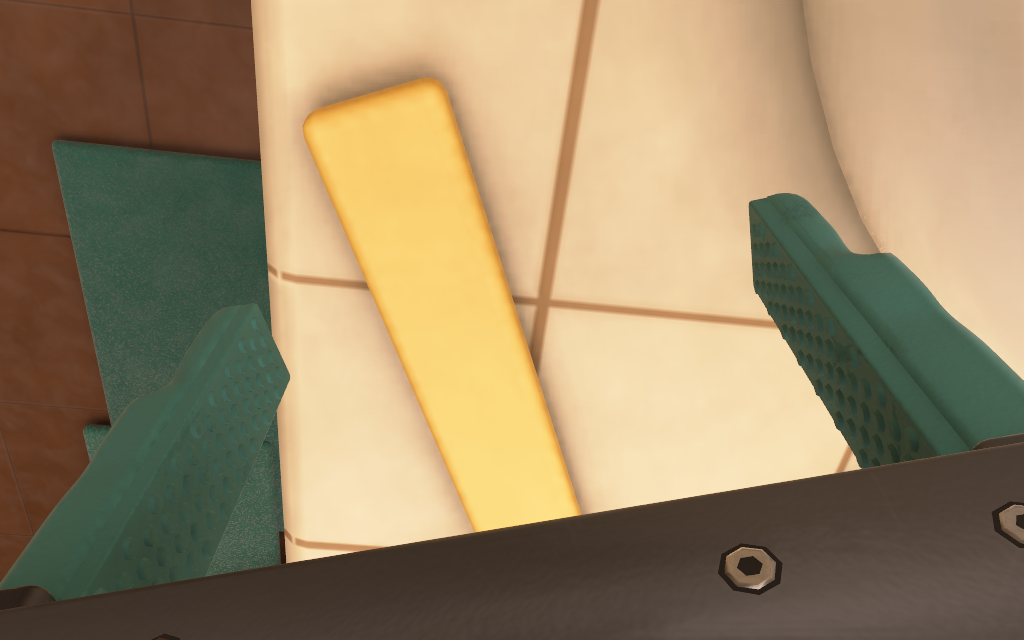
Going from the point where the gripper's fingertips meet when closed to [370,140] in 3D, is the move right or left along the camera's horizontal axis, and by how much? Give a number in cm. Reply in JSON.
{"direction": "left", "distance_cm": 3.6}

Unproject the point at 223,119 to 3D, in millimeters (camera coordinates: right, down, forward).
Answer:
(-433, -301, 1103)

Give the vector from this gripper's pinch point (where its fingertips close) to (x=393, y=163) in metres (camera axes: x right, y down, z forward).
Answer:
(-0.030, -0.036, 0.044)

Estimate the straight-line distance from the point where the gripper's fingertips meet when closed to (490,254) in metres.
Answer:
0.062

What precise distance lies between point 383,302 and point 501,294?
0.116ft

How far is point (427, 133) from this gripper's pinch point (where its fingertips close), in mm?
62

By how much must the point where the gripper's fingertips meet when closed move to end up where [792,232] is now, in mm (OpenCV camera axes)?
(50, -10, -25)

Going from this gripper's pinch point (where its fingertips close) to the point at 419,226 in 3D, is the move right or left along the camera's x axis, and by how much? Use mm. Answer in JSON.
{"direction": "left", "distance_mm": 24}

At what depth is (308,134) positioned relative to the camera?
0.193 metres

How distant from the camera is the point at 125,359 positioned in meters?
1.295

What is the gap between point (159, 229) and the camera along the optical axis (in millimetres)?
1168

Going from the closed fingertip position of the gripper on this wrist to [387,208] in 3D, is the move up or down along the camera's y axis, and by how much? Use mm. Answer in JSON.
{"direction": "up", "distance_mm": 25}

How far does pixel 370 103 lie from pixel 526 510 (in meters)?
0.150

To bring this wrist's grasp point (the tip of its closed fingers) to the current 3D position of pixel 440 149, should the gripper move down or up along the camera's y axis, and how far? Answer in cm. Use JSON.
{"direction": "up", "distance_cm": 4.0}

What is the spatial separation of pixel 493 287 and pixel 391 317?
3.2cm

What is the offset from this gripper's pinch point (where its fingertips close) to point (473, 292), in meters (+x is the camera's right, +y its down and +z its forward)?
(-0.010, -0.003, 0.065)

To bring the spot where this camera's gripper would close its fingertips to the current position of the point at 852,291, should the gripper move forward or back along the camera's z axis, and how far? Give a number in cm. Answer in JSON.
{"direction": "back", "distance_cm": 4.6}

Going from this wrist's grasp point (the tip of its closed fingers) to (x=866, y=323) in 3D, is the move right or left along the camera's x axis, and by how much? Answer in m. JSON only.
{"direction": "right", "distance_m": 0.051}

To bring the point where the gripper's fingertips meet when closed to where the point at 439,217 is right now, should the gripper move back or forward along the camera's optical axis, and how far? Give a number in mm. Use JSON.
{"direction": "forward", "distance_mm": 52}

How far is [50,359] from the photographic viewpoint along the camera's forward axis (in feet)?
4.343
